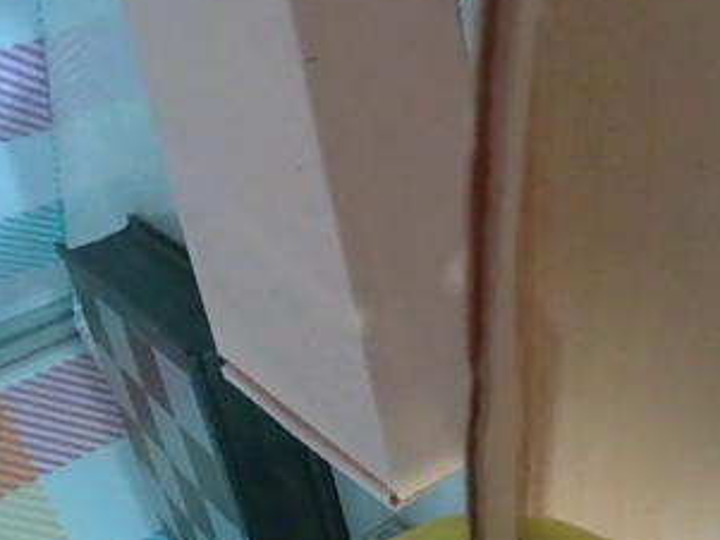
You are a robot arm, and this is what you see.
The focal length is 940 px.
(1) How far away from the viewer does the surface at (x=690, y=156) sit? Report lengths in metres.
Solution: 0.135
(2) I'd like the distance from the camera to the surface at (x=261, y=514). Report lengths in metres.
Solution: 0.410
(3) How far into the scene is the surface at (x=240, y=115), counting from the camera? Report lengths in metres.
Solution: 0.234
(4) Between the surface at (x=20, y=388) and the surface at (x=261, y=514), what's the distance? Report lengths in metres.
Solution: 0.507
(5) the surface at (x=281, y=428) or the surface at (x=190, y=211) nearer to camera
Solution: surface at (x=190, y=211)
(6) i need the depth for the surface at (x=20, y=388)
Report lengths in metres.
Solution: 0.853
